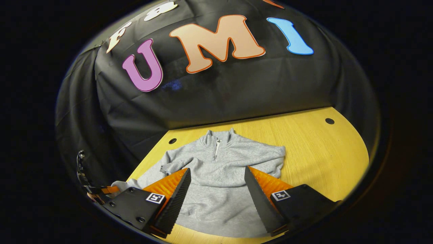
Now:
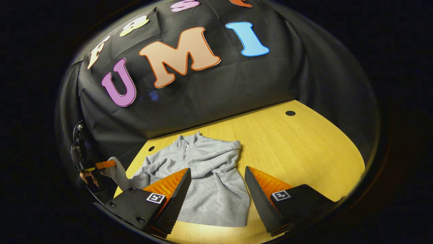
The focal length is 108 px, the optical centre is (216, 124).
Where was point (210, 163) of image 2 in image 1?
hidden
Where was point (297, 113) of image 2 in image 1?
[336, 121]
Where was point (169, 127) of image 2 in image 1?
[197, 119]
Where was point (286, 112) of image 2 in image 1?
[326, 119]
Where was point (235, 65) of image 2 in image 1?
[280, 60]
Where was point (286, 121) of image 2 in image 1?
[326, 130]
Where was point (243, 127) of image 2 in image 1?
[284, 129]
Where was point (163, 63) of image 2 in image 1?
[199, 46]
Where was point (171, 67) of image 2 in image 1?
[208, 52]
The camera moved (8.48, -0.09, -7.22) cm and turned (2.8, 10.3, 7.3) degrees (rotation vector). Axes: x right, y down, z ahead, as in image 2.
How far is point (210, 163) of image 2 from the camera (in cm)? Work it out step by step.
In image 1: hidden, so can't triangulate
Depth by eye ≈ 33.2 cm
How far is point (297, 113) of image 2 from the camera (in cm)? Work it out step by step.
In image 1: (336, 121)
Lens distortion: too large to triangulate
Depth by eye ≈ 43.8 cm
